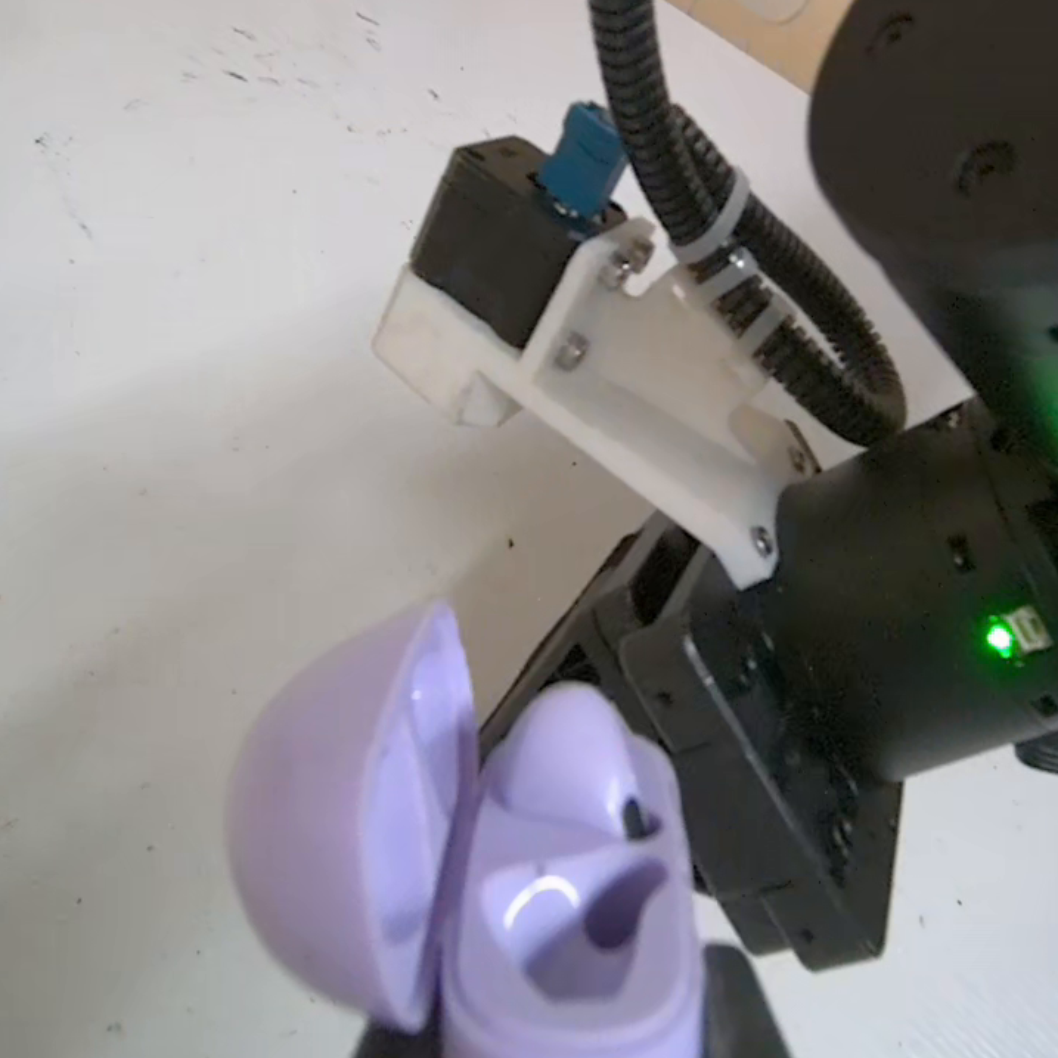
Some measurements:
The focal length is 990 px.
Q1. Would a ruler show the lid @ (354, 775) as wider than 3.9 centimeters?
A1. No.

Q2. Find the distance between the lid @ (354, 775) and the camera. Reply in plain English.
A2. 7.8 centimeters.

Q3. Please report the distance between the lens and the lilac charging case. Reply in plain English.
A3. Roughly 8.3 centimeters from the viewpoint.

